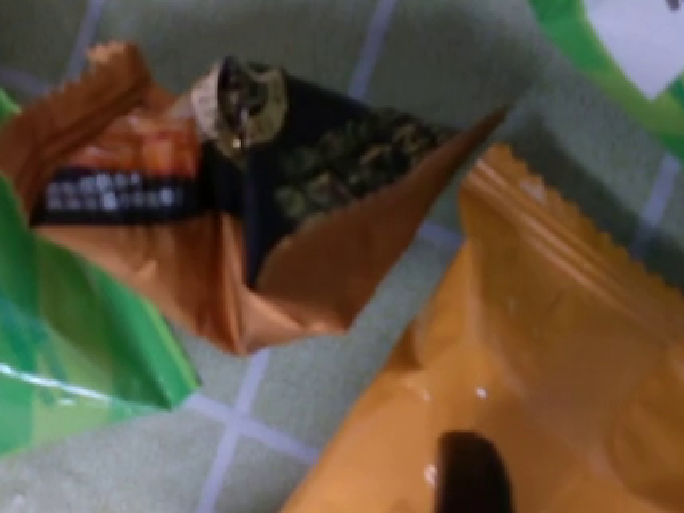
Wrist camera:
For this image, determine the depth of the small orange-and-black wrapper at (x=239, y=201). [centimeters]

11.1 cm

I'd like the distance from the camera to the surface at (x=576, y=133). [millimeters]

142 mm

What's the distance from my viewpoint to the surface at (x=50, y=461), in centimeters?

16.1 cm

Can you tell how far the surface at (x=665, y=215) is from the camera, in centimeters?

13.9 cm

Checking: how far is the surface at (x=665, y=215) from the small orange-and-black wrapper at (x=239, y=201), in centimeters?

6.4 cm

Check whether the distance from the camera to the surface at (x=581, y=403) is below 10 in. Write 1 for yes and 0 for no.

1

